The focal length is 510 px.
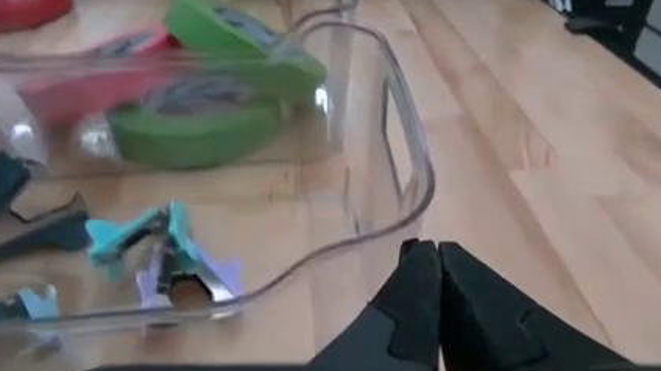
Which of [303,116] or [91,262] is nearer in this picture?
[91,262]

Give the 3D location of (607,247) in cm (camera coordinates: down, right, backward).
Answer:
(3.5, 15.9, -27.2)

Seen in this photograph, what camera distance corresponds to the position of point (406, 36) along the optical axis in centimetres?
52.9

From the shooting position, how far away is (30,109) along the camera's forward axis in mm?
356

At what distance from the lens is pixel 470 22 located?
562 mm

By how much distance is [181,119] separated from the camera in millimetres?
343

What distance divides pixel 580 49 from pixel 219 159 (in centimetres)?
39.4

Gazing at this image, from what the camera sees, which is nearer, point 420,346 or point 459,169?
point 420,346

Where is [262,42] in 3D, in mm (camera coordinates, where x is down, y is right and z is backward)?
(-98, -45, -355)

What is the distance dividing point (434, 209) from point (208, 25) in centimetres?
19.1

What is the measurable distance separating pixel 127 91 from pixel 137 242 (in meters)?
0.119

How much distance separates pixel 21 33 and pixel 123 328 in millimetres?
435

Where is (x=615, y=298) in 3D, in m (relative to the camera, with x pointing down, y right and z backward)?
(0.058, 0.146, -0.243)

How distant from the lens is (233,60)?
0.340 metres

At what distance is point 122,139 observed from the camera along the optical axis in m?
0.347

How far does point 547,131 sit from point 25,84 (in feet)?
1.197

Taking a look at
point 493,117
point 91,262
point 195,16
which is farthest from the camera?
point 493,117

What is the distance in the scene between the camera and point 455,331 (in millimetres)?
83

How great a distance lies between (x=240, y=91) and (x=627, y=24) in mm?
662

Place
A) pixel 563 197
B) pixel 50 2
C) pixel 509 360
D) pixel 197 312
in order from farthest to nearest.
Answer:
pixel 50 2 → pixel 563 197 → pixel 197 312 → pixel 509 360

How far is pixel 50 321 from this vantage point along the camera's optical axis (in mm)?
225

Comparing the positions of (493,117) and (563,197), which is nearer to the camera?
(563,197)

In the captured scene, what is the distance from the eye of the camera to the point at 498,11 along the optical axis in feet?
1.963
